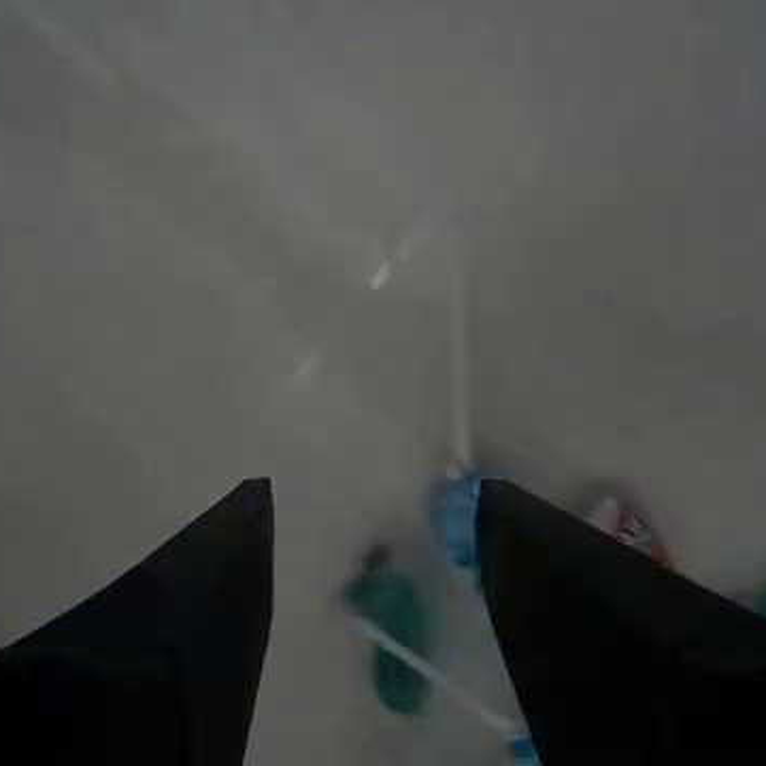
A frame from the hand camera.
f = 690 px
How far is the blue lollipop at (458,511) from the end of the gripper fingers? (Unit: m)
Around 0.084 m.
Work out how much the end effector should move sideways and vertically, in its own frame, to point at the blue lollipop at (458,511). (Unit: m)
Right by 0.027 m and down by 0.042 m.
